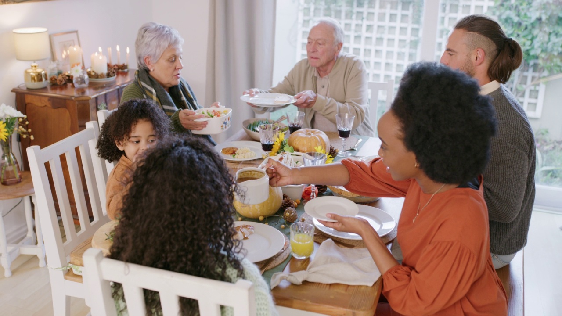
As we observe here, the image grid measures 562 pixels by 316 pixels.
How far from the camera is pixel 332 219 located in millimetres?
1411

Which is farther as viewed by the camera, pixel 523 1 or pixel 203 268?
pixel 523 1

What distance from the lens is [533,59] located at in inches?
134

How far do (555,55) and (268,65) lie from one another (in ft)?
6.83

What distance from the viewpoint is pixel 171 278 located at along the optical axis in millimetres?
890

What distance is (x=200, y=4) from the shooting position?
384cm

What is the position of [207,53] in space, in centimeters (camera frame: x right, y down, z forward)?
(-58, -83, 373)

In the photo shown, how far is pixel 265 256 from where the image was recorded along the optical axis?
1.32 m

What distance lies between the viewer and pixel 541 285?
268 centimetres

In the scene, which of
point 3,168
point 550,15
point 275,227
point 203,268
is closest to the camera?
point 203,268

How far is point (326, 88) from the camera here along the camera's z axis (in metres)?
2.99

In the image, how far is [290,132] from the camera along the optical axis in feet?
7.57

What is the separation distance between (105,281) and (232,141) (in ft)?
4.63

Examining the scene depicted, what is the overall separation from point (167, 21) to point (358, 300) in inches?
132

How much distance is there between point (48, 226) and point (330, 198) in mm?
960

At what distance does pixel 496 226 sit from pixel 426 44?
2186 millimetres

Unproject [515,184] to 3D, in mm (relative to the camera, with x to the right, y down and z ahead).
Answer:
(755, 87, 1518)

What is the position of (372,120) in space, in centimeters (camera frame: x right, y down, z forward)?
(55, -23, 284)

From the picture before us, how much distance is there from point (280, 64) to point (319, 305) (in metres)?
3.00

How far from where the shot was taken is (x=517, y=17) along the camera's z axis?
337 cm

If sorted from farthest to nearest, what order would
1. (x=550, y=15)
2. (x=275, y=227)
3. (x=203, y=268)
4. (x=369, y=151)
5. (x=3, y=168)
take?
1. (x=550, y=15)
2. (x=3, y=168)
3. (x=369, y=151)
4. (x=275, y=227)
5. (x=203, y=268)

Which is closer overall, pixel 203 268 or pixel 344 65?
pixel 203 268
